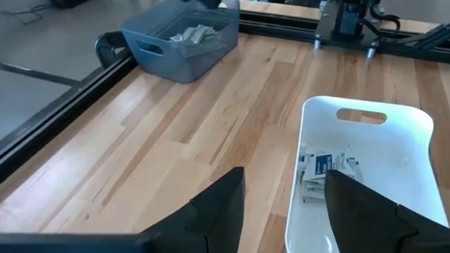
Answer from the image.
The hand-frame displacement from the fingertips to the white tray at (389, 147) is 5.5 inches to the right, 2.8 inches down and 8.3 inches forward.
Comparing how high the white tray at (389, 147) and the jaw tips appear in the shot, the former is higher.
